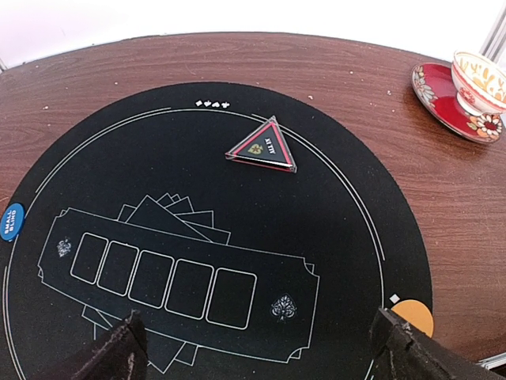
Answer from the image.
For alignment with the orange disc at pixel x=412, y=310, would you move the gripper left or right?
right

How far is the orange disc at pixel x=412, y=310 in front of your fingers, counting only the gripper's forward direction? Report lengths in cm. Write numbers in words.
six centimetres

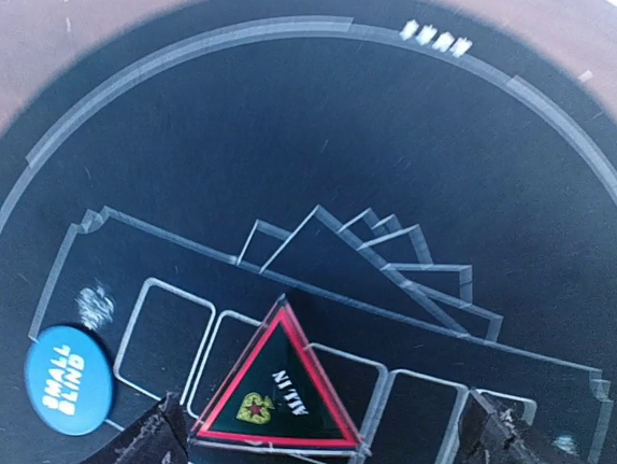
For alignment with the blue disc at pixel x=69, y=378, would you move the gripper left or right?
left

How far is the blue disc at pixel x=69, y=378 in front of your fingers, counting only the gripper's forward direction? Report lengths in cm. Write numbers in words.
two centimetres

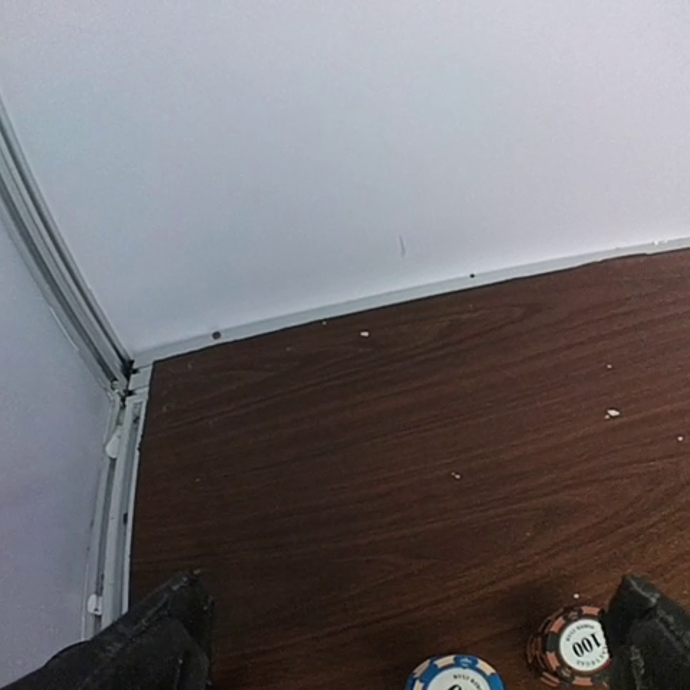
For alignment with the blue-and-white poker chip at pixel x=465, y=672, would you move the gripper left or right?
right

How far is the blue-and-white poker chip at pixel x=465, y=672 in front of your fingers, counting only the gripper's forward direction? Report lengths in cm. Write numbers in words.
five centimetres

